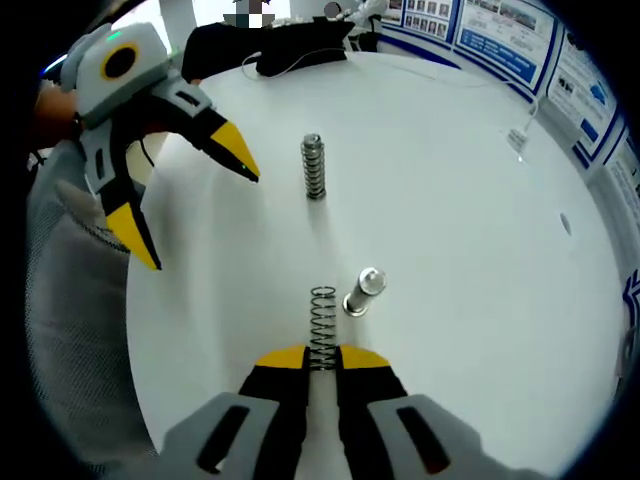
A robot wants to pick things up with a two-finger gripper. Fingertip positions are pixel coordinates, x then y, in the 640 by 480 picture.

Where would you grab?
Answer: [[289, 173], [339, 170]]

